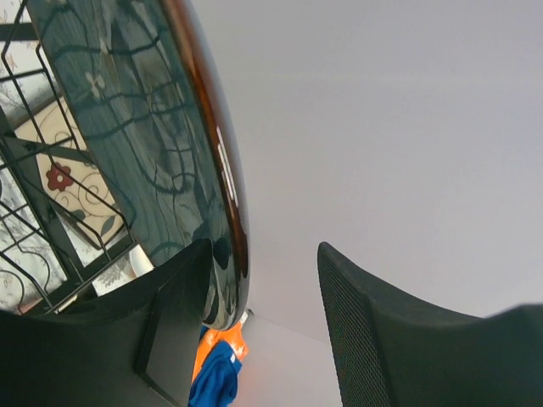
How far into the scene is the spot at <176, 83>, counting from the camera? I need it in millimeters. 110mm
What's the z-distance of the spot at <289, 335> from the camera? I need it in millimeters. 1038mm
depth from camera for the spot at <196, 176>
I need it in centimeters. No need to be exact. 13cm
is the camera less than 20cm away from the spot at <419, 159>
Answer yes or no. no
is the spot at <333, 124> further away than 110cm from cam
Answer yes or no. no
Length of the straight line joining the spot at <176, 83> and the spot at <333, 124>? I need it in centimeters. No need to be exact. 38cm
